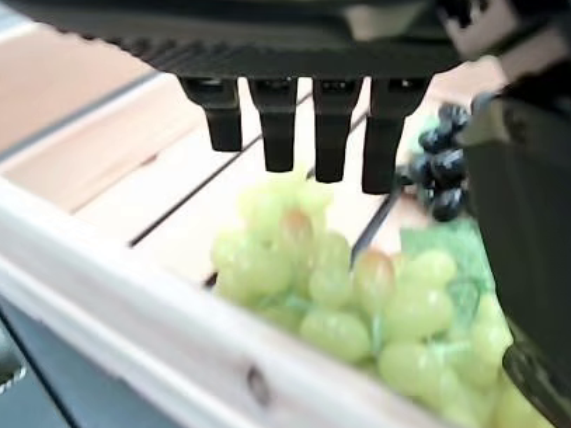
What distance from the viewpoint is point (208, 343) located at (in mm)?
97

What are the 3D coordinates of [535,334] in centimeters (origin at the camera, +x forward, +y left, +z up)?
(7.2, -4.3, -2.0)

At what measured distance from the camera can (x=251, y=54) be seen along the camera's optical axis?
70 mm

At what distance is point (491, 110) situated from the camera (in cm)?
6.0

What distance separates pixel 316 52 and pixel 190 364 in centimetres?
8.9

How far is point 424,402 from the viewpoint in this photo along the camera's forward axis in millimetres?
163

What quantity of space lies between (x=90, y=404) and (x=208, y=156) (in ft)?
0.627

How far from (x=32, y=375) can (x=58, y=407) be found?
0.081ft

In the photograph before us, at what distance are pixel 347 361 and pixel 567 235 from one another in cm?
14.2

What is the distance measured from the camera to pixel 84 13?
5.7 centimetres

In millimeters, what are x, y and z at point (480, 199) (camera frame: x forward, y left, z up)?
(69, -32, 3)

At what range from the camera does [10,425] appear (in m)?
0.206

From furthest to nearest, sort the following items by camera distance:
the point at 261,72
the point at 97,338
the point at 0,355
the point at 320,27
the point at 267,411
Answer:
the point at 0,355
the point at 97,338
the point at 267,411
the point at 261,72
the point at 320,27

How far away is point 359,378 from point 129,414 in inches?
6.57

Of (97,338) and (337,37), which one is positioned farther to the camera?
(97,338)

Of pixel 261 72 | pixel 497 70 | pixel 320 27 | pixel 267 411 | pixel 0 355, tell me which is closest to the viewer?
pixel 320 27

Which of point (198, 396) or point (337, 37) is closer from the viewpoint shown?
point (337, 37)

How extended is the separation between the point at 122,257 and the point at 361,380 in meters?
0.061

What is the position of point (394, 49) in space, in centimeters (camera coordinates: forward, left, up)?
(6.5, -1.7, 2.5)

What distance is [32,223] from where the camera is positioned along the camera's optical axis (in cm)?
11.7

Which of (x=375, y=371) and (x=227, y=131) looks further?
(x=375, y=371)

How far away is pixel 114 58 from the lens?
0.312 m

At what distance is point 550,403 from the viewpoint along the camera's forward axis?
0.258ft
